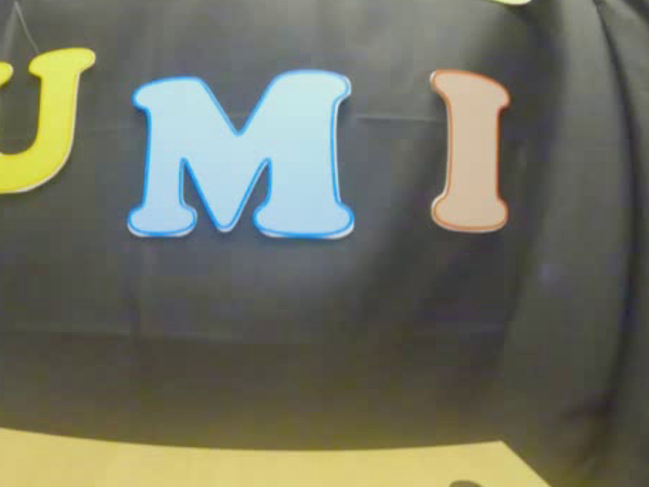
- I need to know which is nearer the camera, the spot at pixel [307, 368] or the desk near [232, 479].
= desk near [232, 479]
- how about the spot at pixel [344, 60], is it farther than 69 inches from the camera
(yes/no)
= No.
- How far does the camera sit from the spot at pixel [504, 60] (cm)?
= 76.2
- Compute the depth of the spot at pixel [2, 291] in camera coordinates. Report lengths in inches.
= 24.9
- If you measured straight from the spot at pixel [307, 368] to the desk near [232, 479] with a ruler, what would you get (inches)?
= 9.3
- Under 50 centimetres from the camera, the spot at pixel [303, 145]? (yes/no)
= No.
